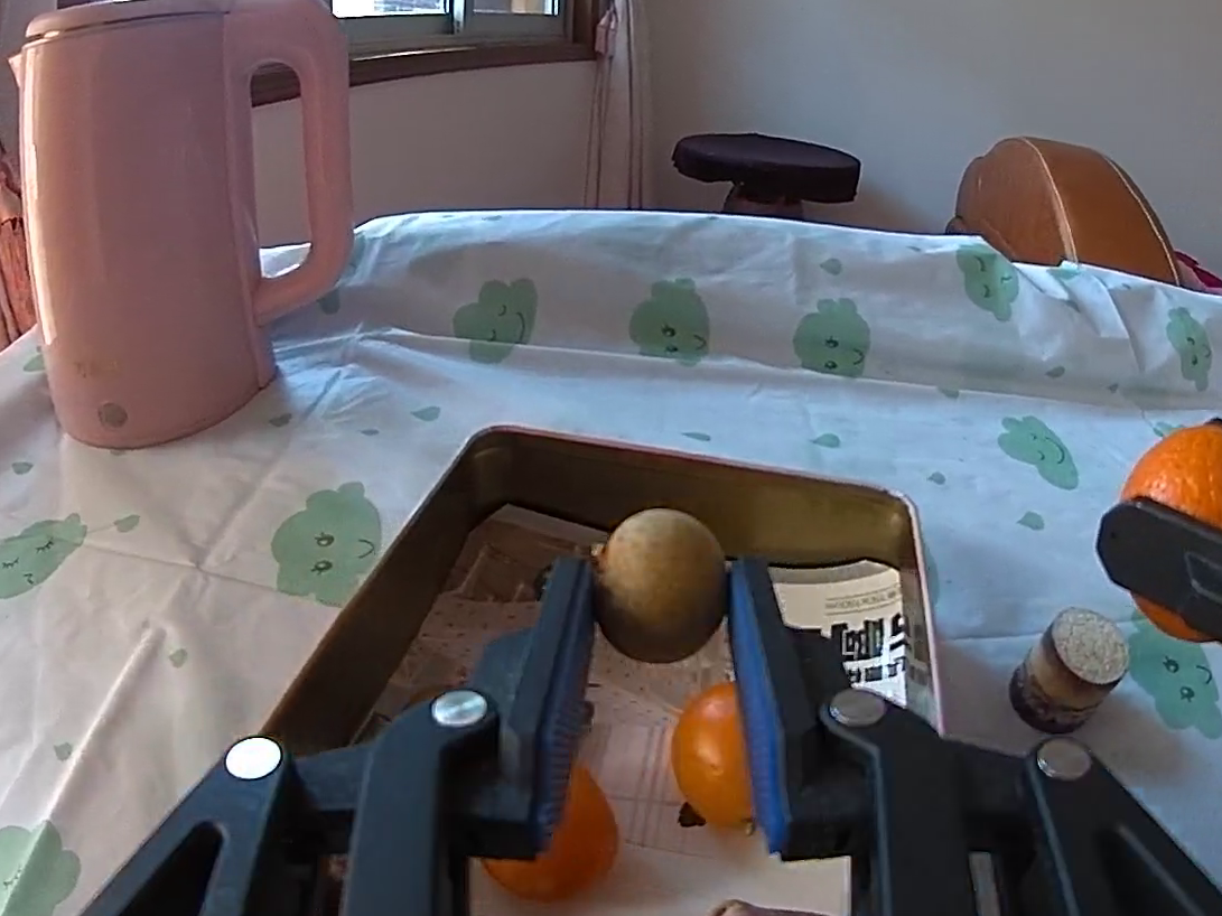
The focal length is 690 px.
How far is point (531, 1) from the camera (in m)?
1.930
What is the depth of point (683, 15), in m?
2.250
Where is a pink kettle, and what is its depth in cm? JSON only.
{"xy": [152, 289], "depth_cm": 25.6}
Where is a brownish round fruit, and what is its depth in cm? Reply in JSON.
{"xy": [663, 587], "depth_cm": 11.2}
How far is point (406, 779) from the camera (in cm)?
6.6
